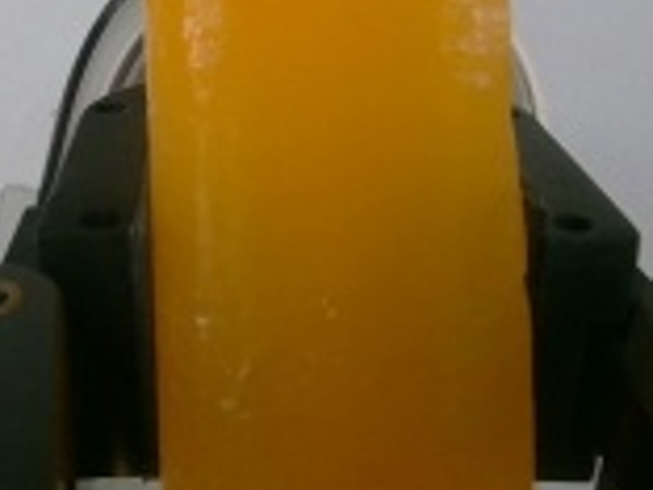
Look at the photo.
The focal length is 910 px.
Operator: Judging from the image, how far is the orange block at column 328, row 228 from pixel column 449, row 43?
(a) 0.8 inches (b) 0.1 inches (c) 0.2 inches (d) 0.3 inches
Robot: a
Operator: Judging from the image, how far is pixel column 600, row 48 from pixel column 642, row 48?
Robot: 0.4 inches
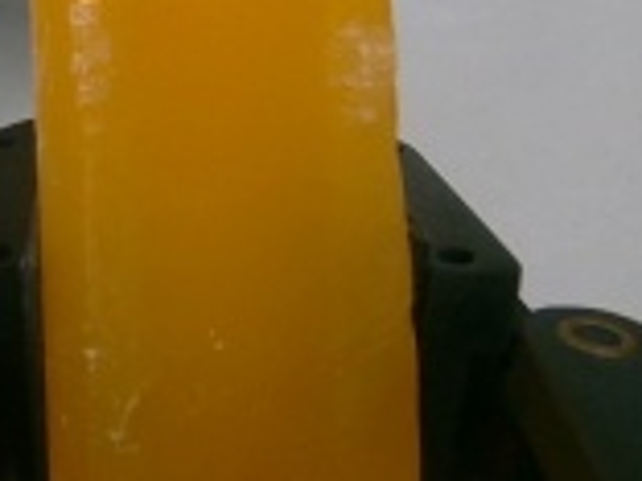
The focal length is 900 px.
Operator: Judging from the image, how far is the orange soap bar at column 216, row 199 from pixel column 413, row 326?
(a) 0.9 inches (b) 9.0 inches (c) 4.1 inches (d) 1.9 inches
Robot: a
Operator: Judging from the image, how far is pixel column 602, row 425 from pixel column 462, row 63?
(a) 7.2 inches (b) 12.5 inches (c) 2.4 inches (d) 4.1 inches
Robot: a
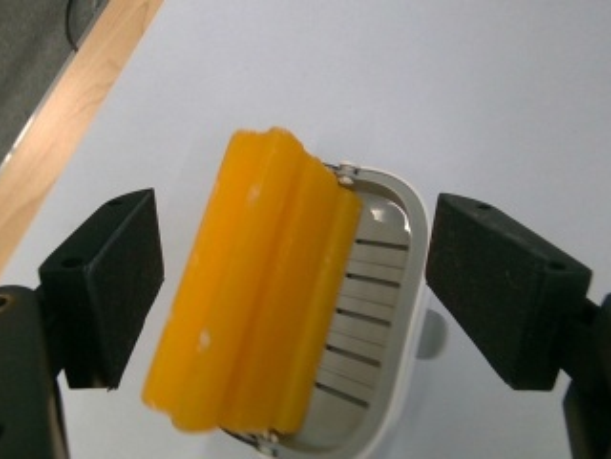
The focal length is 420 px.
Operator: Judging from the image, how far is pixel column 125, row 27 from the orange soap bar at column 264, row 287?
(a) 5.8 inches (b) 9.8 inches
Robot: b
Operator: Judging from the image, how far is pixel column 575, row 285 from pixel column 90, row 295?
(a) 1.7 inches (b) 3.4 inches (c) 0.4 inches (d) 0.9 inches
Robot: b
